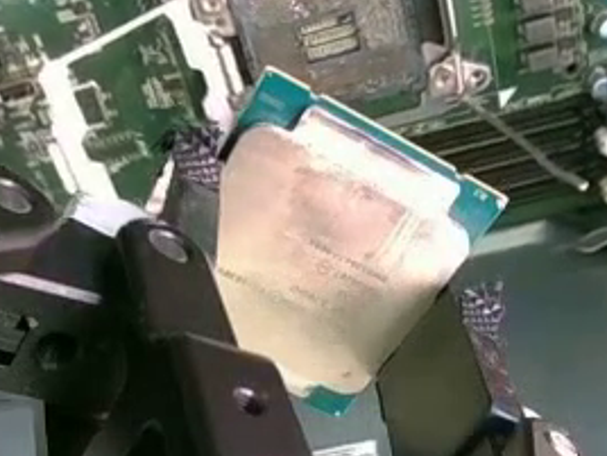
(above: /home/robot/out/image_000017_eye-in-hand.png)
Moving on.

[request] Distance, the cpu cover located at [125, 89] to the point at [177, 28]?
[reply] 3.3 centimetres.
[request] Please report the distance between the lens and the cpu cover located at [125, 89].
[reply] 32.5 centimetres.
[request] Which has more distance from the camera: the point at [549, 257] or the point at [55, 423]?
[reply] The point at [549, 257].
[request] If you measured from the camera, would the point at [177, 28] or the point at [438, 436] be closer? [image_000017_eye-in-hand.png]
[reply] The point at [438, 436].
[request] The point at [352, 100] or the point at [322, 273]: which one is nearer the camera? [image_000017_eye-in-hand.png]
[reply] The point at [322, 273].
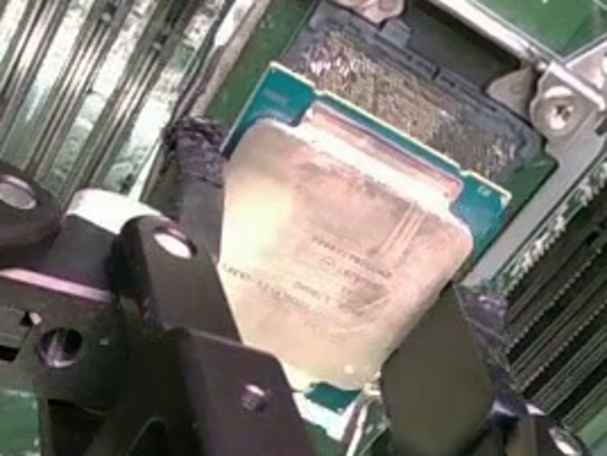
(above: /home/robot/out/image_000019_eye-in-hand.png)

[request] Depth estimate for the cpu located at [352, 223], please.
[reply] 14.4 centimetres.
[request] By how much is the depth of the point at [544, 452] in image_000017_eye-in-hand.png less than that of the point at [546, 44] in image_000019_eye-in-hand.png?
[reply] 5.6 centimetres.
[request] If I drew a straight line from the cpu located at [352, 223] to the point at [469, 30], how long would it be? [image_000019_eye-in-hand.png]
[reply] 4.9 centimetres.
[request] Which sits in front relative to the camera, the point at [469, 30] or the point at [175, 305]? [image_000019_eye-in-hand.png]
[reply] The point at [175, 305].
